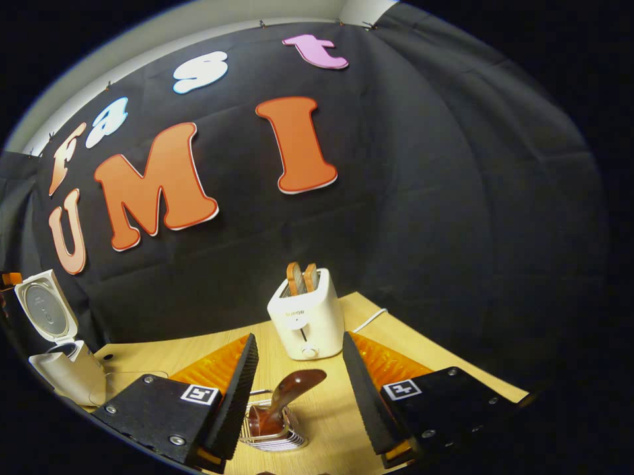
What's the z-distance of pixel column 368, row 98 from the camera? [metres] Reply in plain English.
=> 0.496 m.
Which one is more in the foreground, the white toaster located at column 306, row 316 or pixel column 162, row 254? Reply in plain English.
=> It's the white toaster located at column 306, row 316.
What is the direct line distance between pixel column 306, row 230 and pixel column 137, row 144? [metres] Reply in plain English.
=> About 0.575 m apart.
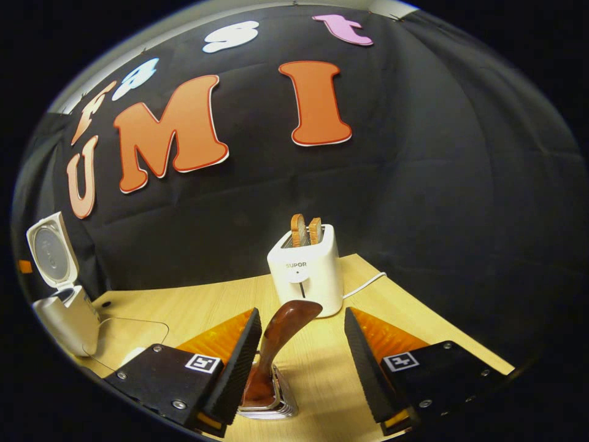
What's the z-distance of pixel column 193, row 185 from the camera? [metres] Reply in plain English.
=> 0.462 m.
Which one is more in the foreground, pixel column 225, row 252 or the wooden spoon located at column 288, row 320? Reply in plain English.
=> It's the wooden spoon located at column 288, row 320.
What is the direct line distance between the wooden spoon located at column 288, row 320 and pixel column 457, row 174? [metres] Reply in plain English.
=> About 0.583 m apart.
